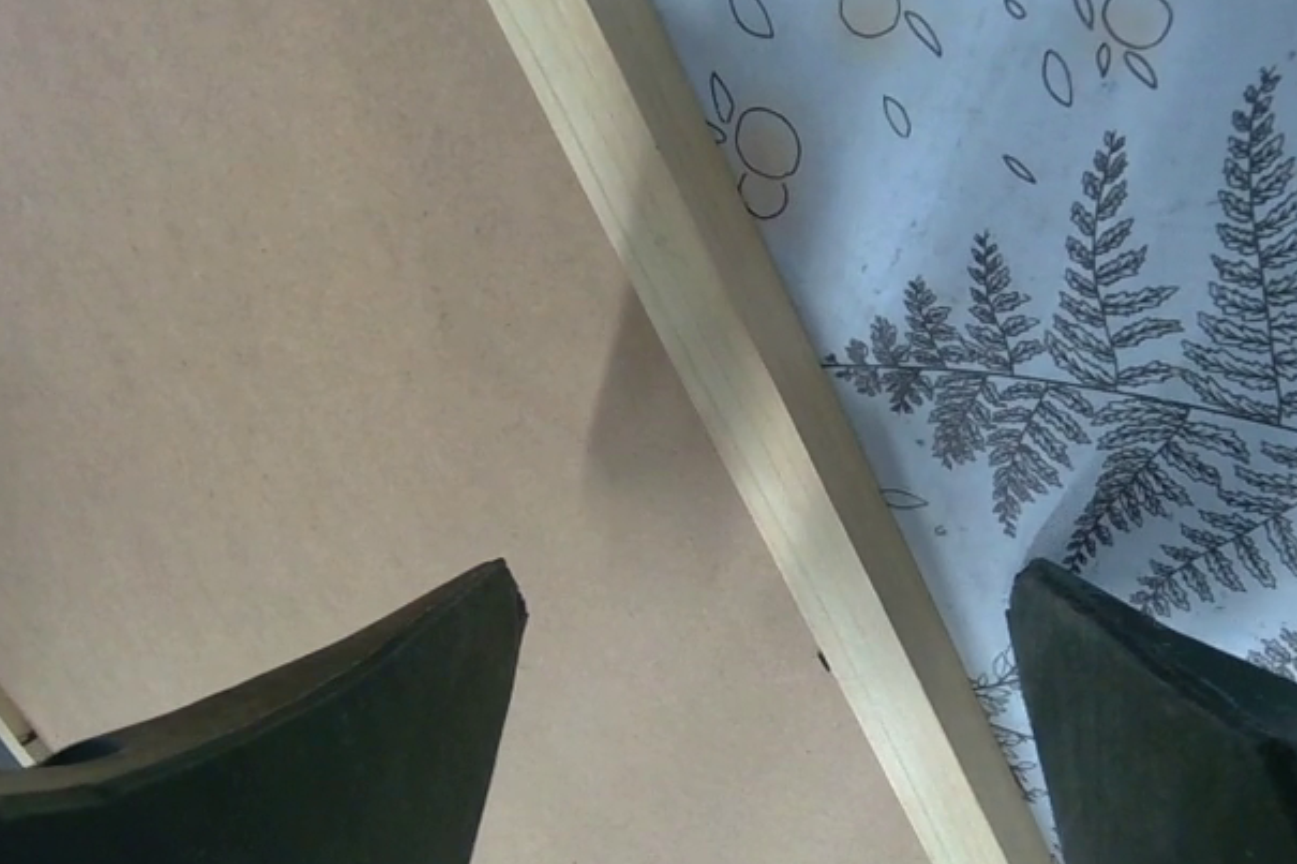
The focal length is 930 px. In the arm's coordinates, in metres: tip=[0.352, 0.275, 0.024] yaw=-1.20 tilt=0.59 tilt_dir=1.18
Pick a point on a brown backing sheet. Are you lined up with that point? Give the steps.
Brown backing sheet: at (275, 378)
Going straight down, the gripper lands at: (783, 554)
Error right in the image ≈ -0.122 m
Error up in the image ≈ 0.010 m
Image right, in the arm's axes = (cos(yaw), sin(yaw)) = (cos(-1.20), sin(-1.20)) = (0.362, -0.932)
Image up, in the arm's axes = (-sin(yaw), cos(yaw)) = (0.932, 0.362)
Move = error right * image right + error up * image up = -0.122 * (0.362, -0.932) + 0.010 * (0.932, 0.362) = (-0.035, 0.117) m
Goal = tip + move = (0.352, 0.275) + (-0.035, 0.117) = (0.317, 0.392) m
Length of the move = sqrt((-0.035)^2 + 0.117^2) = 0.122 m
Lined up (within 0.02 m)? 0.122 >= 0.02, so no
